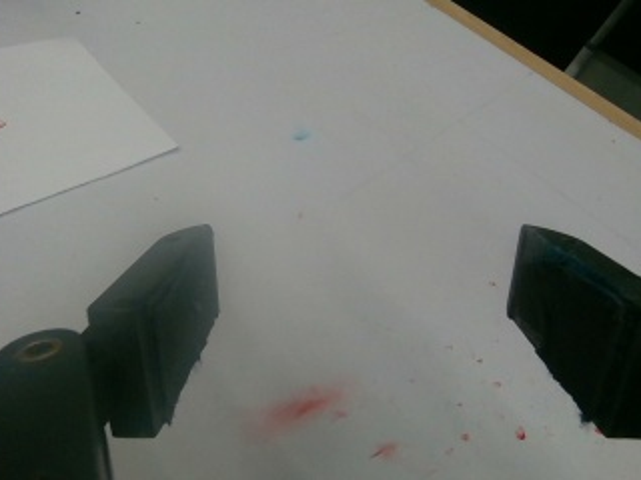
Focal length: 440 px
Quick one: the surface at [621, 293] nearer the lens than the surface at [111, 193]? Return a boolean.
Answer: true
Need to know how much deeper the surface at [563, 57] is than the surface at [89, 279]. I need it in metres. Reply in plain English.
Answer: By about 1.362m.
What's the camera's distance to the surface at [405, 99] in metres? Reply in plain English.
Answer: Somewhere near 0.301m.
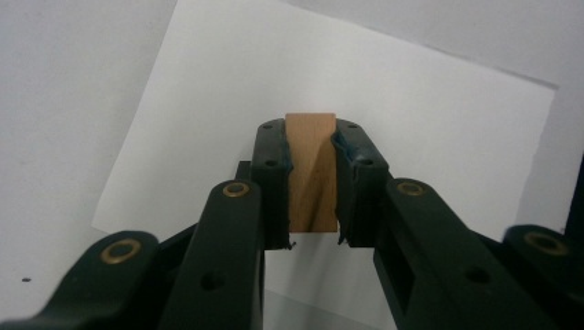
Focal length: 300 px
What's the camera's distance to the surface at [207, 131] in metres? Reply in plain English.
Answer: Somewhere near 0.112m.
